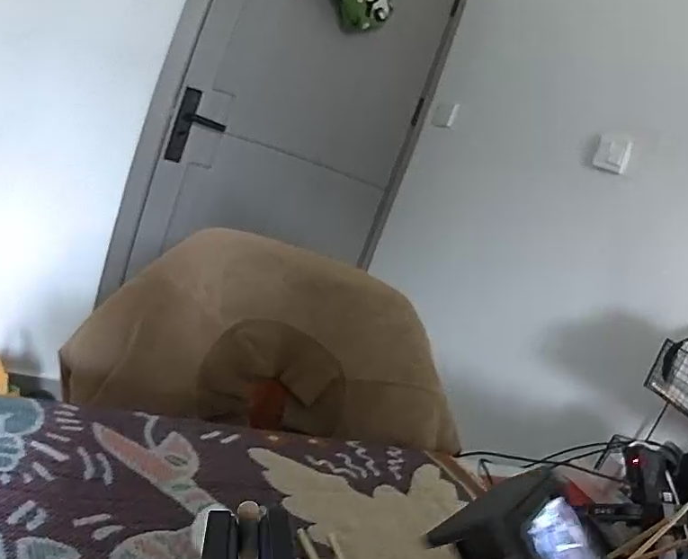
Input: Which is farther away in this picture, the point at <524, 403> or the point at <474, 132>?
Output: That would be the point at <474, 132>.
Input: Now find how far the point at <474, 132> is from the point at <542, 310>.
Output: roughly 0.65 metres
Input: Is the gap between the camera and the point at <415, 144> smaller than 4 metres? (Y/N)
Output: Y
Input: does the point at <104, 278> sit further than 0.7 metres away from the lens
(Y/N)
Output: Y
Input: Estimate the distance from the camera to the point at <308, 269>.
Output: Maybe 0.84 metres.
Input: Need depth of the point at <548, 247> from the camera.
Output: That's 1.33 metres.
